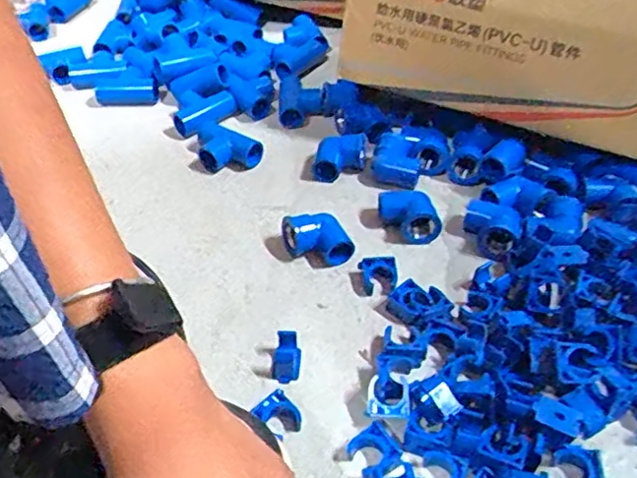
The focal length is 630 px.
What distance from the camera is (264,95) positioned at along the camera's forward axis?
66.5 cm

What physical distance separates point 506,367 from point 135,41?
58.0cm

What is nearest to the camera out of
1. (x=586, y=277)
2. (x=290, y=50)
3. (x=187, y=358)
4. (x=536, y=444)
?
(x=187, y=358)

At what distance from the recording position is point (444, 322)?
17.59 inches

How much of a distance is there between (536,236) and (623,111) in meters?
0.12

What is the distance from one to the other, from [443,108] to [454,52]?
1.95 inches

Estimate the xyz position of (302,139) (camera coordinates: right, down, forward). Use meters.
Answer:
(-0.016, -0.100, 0.631)

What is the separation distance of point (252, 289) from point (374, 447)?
0.16 m

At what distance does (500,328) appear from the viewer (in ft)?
1.41

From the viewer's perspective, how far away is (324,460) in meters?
0.38

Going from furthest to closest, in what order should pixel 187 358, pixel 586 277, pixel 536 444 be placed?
1. pixel 586 277
2. pixel 536 444
3. pixel 187 358

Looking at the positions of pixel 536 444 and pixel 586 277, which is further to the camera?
pixel 586 277

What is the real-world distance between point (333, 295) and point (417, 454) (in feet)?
0.47

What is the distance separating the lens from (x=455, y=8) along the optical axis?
1.667 ft

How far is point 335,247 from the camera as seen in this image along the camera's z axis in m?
0.50

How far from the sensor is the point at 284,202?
1.842 ft

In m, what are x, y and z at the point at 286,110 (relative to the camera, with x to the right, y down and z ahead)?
(-0.035, -0.138, 0.676)

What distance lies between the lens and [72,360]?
20.7 cm

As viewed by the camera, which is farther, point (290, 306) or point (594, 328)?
point (290, 306)

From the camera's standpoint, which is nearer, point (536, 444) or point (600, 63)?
point (536, 444)

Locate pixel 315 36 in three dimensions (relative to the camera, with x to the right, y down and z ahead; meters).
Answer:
(-0.004, -0.244, 0.763)

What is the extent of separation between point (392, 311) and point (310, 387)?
0.281 feet

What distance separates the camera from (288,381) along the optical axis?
16.72 inches
